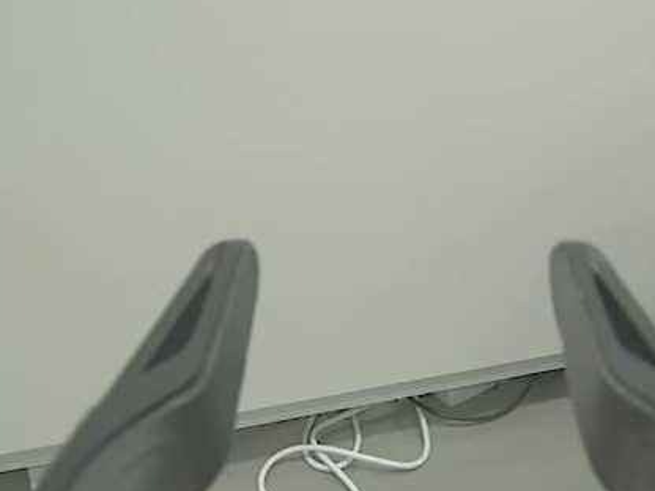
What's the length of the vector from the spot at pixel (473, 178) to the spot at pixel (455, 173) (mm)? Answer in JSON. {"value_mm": 20}
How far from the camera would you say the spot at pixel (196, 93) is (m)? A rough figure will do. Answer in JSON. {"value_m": 0.70}
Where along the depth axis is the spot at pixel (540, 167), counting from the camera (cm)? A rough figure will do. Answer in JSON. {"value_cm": 77}
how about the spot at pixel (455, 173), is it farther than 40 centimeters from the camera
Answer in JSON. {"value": true}
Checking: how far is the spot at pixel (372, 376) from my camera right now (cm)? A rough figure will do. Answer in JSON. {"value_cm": 85}
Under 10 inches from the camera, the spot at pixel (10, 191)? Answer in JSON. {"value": false}
